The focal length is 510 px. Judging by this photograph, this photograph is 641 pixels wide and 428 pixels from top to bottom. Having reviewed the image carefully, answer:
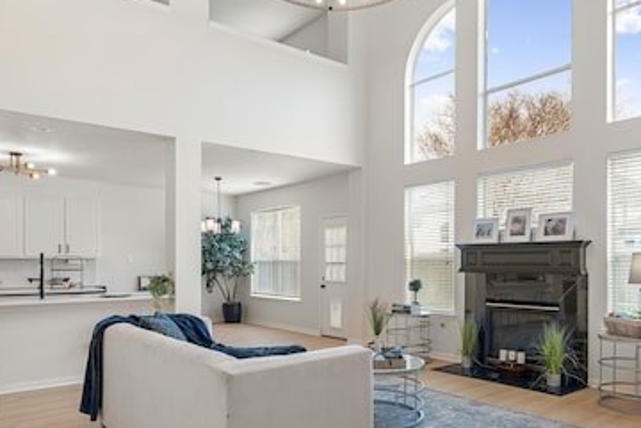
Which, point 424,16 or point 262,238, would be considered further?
point 262,238

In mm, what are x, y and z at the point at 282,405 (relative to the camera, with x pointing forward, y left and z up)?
(2270, 174, -878)

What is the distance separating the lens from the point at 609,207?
16.7 ft

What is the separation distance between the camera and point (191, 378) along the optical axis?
7.99ft

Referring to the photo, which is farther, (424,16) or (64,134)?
(424,16)

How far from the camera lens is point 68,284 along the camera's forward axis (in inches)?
320

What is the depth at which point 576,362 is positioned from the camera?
16.6 feet

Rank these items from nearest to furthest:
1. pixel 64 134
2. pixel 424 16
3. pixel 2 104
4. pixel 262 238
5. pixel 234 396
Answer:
pixel 234 396, pixel 2 104, pixel 64 134, pixel 424 16, pixel 262 238

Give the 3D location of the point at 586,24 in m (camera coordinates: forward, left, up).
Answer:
(5.42, -2.76, 1.94)

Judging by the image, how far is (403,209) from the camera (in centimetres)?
719

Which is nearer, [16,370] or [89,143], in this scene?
[16,370]

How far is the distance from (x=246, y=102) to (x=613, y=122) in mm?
4041

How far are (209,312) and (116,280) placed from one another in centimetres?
240

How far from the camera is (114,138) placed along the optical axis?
5.81 metres

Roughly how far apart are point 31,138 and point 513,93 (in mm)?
5557

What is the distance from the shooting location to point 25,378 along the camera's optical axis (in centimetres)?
506

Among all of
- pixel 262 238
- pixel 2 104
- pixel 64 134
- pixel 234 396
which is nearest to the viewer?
pixel 234 396

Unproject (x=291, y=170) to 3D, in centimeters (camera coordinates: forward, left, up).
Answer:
(797, 44, 64)

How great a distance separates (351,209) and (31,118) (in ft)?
14.5

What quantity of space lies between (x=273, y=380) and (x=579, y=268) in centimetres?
403

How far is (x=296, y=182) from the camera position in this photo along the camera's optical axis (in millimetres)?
9229

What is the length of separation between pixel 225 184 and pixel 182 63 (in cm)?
370

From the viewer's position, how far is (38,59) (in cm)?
505
